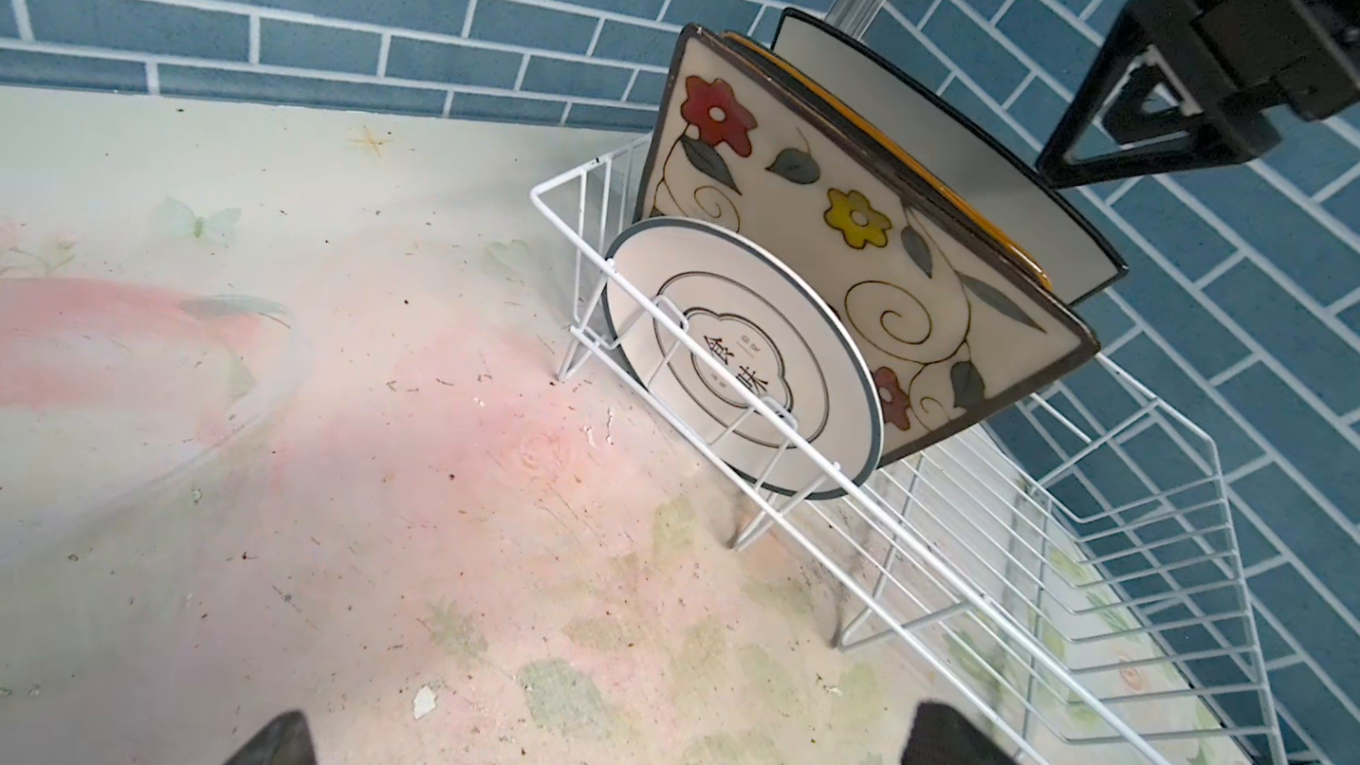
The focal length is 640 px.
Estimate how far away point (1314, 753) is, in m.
0.505
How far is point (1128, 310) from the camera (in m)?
0.537
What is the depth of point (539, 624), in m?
0.321
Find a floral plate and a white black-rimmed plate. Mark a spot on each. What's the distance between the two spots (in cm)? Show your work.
Floral plate: pixel (858, 240), depth: about 30.2 cm
White black-rimmed plate: pixel (934, 140), depth: about 33.1 cm
Gap across the image: about 7.4 cm
Depth gap = 33.1 - 30.2 = 2.9 cm
Straight-line distance = sqrt(gap across the image^2 + depth gap^2) = sqrt(7.4^2 + 2.9^2) = 7.9 cm
